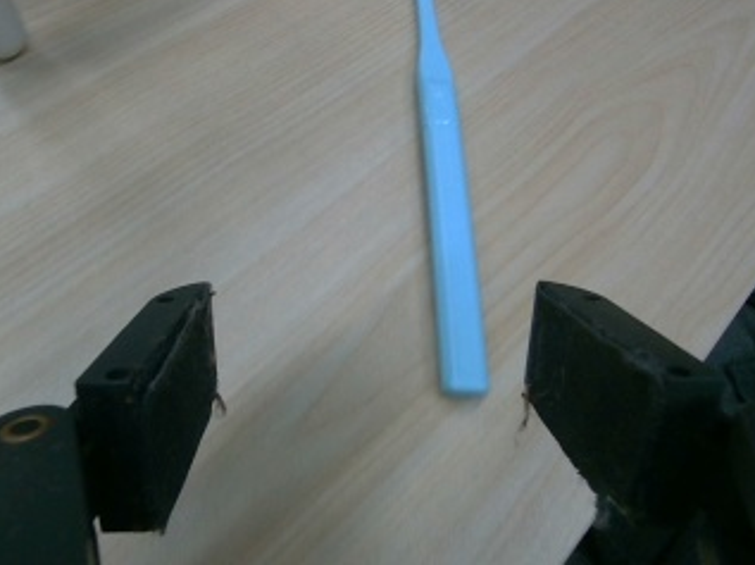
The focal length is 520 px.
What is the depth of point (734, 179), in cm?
17.6
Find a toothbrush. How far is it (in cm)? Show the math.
Pixel: (448, 208)
Edges: (424, 197), (467, 193)
Size in pixels = √((467 − 424)² + (197 − 193)²) = 43 px
True size ≈ 1.3 cm
Depth = focal length × true size / size in pixels = 520 × 1.3 / 43 = 15.7 cm
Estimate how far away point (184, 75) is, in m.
0.165
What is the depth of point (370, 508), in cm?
12.2
